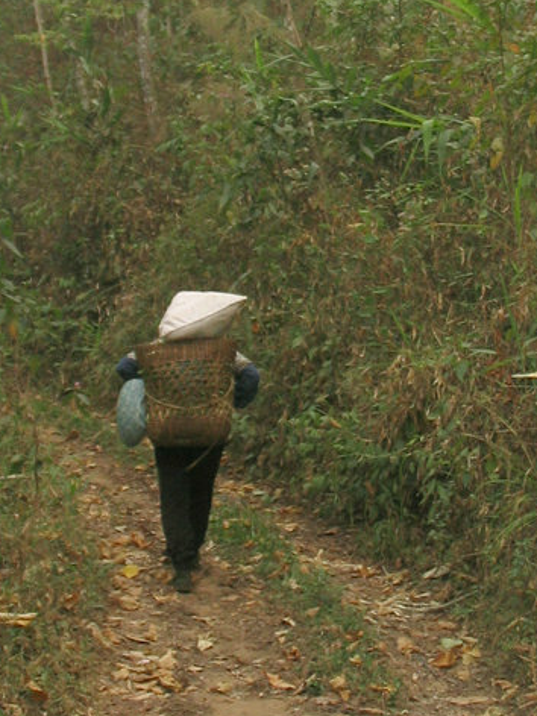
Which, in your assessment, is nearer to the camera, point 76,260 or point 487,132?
point 487,132

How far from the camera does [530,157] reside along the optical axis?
471cm

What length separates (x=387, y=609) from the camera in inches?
184

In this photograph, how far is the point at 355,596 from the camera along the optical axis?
479 centimetres

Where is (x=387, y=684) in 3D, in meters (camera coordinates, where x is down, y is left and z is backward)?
(1.09, -0.40, -3.96)

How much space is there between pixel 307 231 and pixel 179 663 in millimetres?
2485

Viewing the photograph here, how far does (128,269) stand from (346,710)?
10.6 feet

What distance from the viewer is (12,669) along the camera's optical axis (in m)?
3.76

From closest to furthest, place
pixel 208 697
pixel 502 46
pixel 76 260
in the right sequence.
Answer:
pixel 208 697, pixel 502 46, pixel 76 260

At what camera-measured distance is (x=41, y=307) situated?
5.59 m

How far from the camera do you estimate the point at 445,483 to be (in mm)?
4906

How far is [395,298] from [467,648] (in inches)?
70.3

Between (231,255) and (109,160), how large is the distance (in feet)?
3.12

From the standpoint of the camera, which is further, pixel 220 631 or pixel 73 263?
pixel 73 263

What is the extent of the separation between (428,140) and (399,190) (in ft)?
1.76

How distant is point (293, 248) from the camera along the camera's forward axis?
604 centimetres

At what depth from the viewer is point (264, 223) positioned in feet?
20.6

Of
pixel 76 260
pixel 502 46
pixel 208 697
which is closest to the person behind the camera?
pixel 208 697

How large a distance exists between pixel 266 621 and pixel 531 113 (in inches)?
90.7

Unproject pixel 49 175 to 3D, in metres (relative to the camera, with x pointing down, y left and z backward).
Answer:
(-0.97, 1.16, -6.12)

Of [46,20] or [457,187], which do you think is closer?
[457,187]

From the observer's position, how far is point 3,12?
667 cm

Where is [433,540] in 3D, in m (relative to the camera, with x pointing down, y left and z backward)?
(0.76, -0.69, -4.89)
